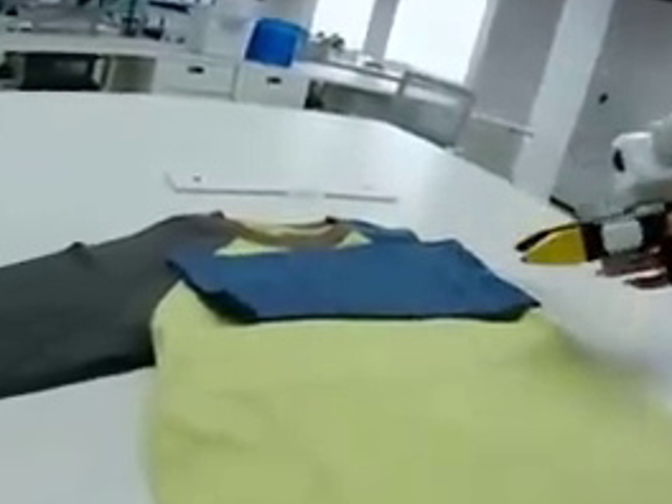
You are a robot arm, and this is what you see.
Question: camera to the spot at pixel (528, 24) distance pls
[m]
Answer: Maybe 4.315 m.

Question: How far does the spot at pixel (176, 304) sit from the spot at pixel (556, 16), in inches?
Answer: Just about 187.1 in.

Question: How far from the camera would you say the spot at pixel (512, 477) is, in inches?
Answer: I'd say 10.1 in.

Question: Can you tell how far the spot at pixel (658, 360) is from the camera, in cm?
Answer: Maybe 45.6 cm.

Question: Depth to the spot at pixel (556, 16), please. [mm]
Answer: Maybe 4078 mm.

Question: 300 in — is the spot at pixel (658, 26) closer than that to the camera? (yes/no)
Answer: yes

